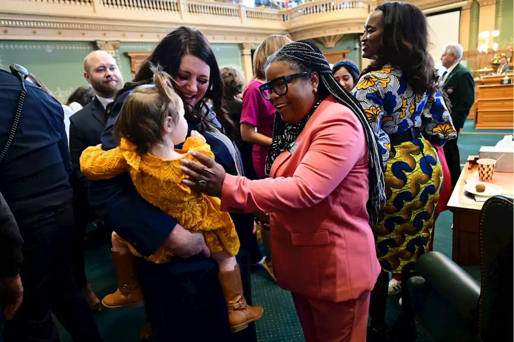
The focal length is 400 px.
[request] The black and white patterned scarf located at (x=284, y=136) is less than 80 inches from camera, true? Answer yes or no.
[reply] Yes.
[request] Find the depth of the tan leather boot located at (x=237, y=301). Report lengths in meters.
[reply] 1.268
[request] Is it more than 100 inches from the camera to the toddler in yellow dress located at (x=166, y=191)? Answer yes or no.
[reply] No.
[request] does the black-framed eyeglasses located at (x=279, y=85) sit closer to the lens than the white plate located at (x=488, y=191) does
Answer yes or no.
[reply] Yes.
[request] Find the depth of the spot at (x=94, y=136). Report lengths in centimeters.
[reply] 193.2
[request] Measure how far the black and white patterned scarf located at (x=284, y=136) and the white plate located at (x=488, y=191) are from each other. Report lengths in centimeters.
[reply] 104.6
